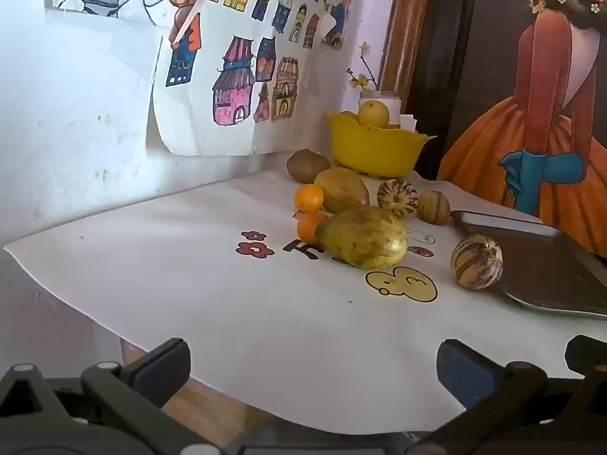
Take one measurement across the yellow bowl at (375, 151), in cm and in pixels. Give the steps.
True size ≈ 16.9 cm
Edge pixels: (330, 139), (416, 160)
Apparent size = √((416 - 330)² + (160 - 139)²) = 89 px
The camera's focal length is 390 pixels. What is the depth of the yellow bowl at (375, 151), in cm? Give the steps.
Distance = focal length · true size / apparent size = 390 · 16.9 / 89 = 74.1 cm
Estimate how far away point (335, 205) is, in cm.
44.7
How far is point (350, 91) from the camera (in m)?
0.789
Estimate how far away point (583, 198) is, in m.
0.897
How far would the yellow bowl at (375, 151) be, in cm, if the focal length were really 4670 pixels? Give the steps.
Distance = focal length · true size / apparent size = 4670 · 16.9 / 89 = 886.8 cm
